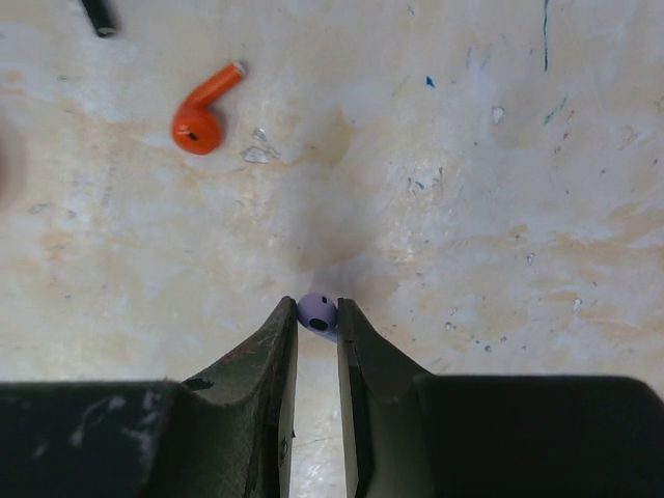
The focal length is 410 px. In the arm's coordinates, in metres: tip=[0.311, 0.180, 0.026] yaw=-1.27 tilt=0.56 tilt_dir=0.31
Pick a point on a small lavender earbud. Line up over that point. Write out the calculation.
Small lavender earbud: at (316, 310)
Where the gripper would land: (321, 307)
Gap right in the picture ≈ -0.001 m
Gap up in the picture ≈ 0.003 m
Picture right, in the arm's axes = (cos(yaw), sin(yaw)) = (cos(-1.27), sin(-1.27)) = (0.296, -0.955)
Picture up, in the arm's axes = (-sin(yaw), cos(yaw)) = (0.955, 0.296)
Move = gap right * picture right + gap up * picture up = -0.001 * (0.296, -0.955) + 0.003 * (0.955, 0.296) = (0.003, 0.002) m
Goal = tip + move = (0.311, 0.180) + (0.003, 0.002) = (0.314, 0.182) m
Length of the move = sqrt(0.003^2 + 0.002^2) = 0.004 m
Lined up already (within 0.02 m)? 0.004 < 0.02, so yes
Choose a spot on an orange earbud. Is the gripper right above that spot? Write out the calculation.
Orange earbud: at (197, 132)
Where the gripper would land: (321, 307)
Gap right in the picture ≈ -0.040 m
Gap up in the picture ≈ 0.061 m
Picture right, in the arm's axes = (cos(yaw), sin(yaw)) = (cos(-1.27), sin(-1.27)) = (0.296, -0.955)
Picture up, in the arm's axes = (-sin(yaw), cos(yaw)) = (0.955, 0.296)
Move = gap right * picture right + gap up * picture up = -0.040 * (0.296, -0.955) + 0.061 * (0.955, 0.296) = (0.046, 0.056) m
Goal = tip + move = (0.311, 0.180) + (0.046, 0.056) = (0.357, 0.236) m
Length of the move = sqrt(0.046^2 + 0.056^2) = 0.072 m
Lined up (within 0.02 m)? 0.072 >= 0.02, so no
